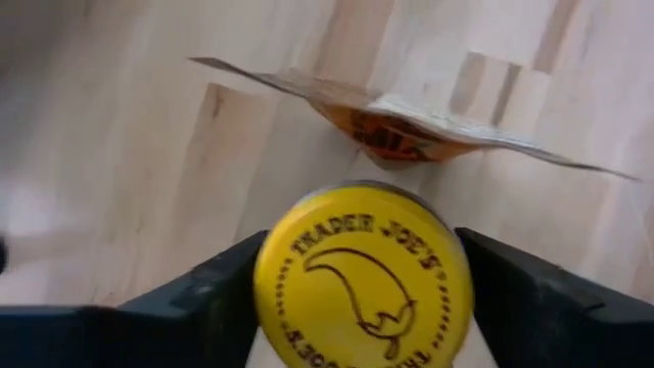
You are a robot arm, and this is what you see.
Query: Hey, is the yellow-lidded jar at x=363, y=279 within 9 cm of your fingertips right now?
Result: yes
